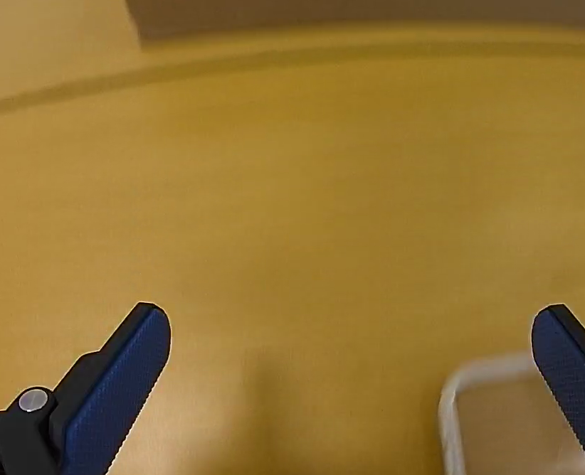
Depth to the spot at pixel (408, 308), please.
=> 18.3cm.
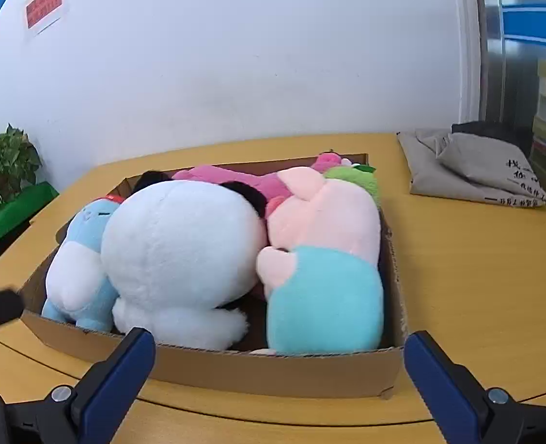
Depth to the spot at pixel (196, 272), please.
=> 23.5cm.
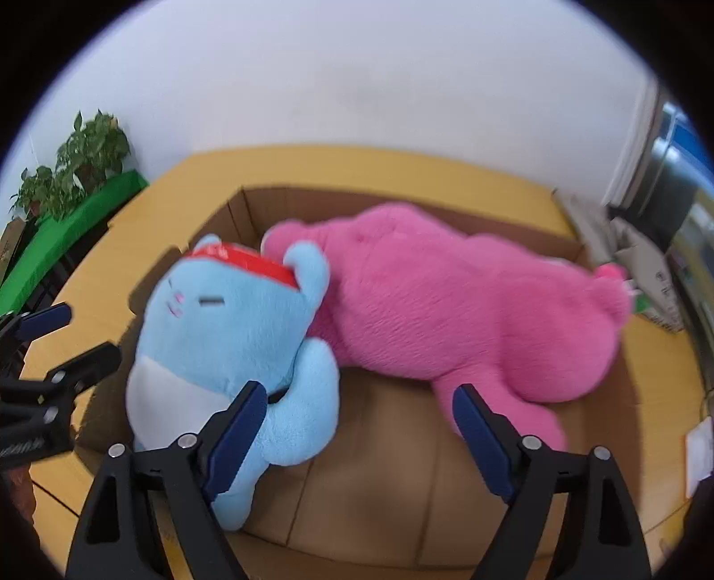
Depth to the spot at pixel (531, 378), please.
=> 18.4cm.
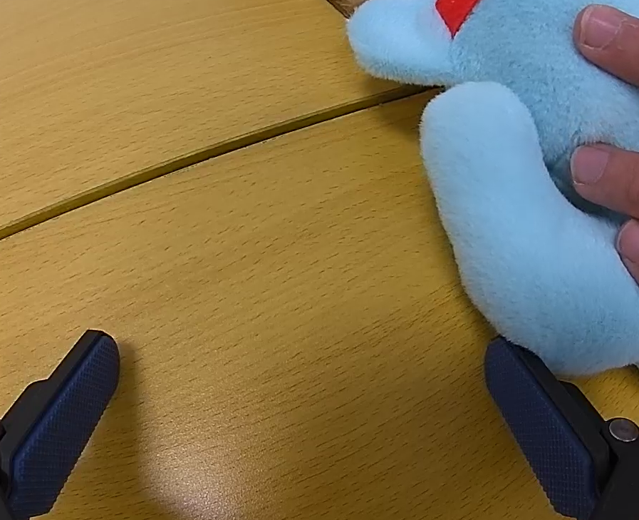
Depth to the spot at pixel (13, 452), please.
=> 6.1cm.
